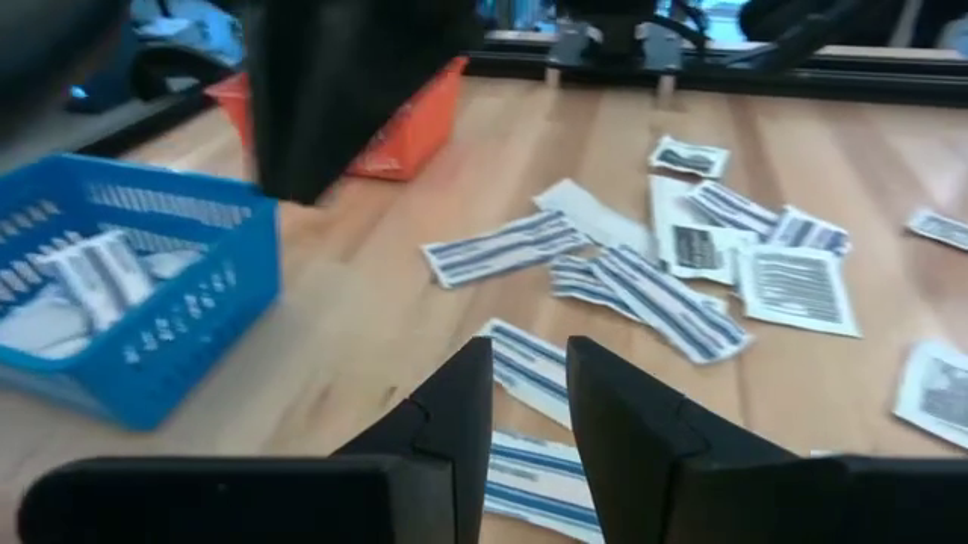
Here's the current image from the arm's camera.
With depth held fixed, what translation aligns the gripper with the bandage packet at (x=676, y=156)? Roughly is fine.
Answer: Right 12 cm and up 2 cm.
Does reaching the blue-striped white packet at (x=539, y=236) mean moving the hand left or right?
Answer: Right.
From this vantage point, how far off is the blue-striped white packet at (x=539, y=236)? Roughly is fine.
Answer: About 28 cm.
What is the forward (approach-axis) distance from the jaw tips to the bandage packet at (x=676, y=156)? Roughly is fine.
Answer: About 26 cm.
